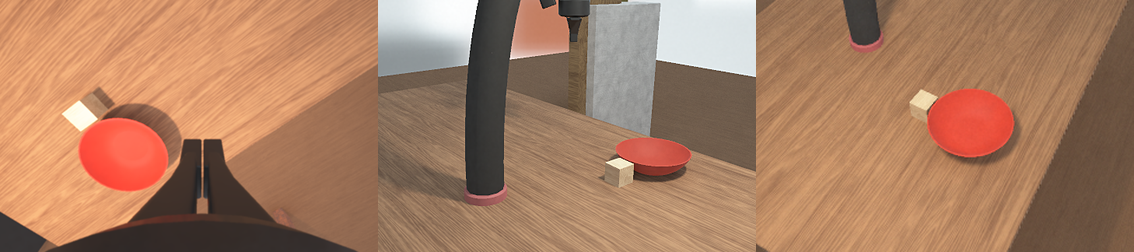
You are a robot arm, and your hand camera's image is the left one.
Input: the cube less than 60 cm from the end effector fingertips
Output: yes
Input: What's the horizontal offset of the bowl from the tool tip in this view? Roughly is fine. Use a full sentence.
Output: Relative to the jaws, the side-to-side position of the bowl is 19 cm to the left.
Input: would 20 cm of forward travel leave the gripper short of the bowl
Output: yes
